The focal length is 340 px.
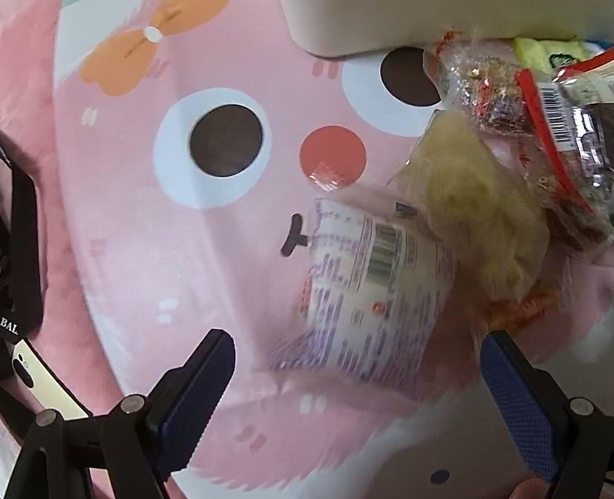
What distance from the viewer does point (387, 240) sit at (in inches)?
5.22

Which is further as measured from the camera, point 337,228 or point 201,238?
point 201,238

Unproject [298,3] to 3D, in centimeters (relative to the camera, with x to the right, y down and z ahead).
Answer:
(-0.8, -10.6, 12.1)

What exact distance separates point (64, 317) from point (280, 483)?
0.287 m

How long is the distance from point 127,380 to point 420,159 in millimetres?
192

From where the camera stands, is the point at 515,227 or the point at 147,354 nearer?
the point at 515,227

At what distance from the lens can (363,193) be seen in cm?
16.7

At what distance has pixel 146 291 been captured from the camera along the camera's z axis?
17.0cm

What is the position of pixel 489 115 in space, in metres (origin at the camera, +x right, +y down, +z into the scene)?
(0.091, -0.069, 0.147)

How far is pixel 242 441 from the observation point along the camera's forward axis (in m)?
0.167

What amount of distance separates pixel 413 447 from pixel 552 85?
0.216 m

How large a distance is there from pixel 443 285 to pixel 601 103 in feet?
0.443

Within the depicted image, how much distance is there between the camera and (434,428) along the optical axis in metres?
0.164

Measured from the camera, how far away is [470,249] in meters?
0.133

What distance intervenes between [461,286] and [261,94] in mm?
146

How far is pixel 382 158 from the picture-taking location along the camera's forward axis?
16.7 centimetres

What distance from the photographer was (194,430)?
0.080 meters

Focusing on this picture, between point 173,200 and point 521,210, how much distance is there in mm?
169

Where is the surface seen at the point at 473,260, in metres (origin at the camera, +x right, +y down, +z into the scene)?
(0.071, 0.005, 0.135)

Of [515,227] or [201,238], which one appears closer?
[515,227]

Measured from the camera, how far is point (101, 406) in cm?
30.5
